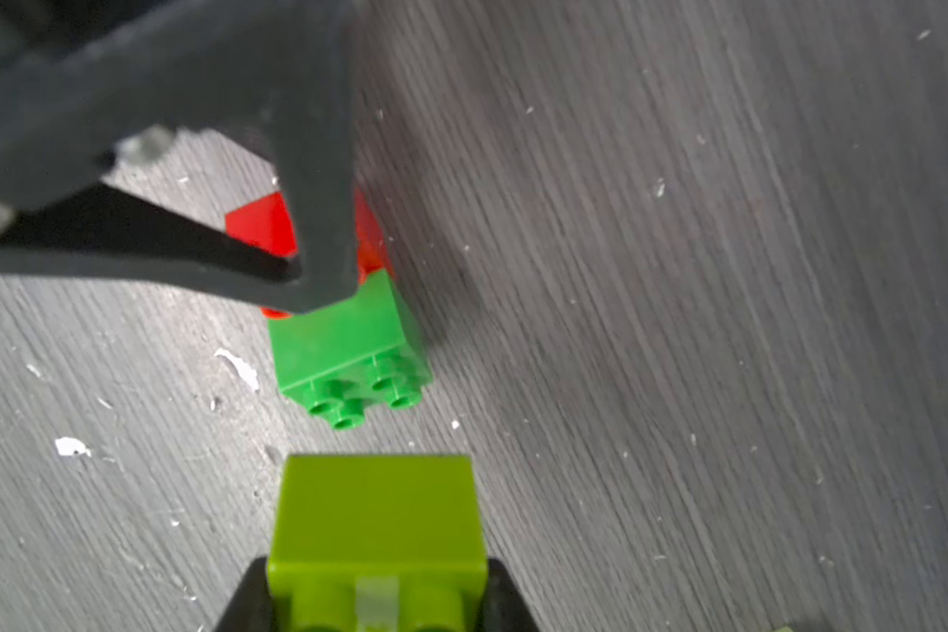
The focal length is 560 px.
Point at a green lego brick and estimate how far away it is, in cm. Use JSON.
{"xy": [379, 542], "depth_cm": 8.2}
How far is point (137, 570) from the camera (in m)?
0.181
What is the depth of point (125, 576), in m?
0.181
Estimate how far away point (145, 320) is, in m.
0.165
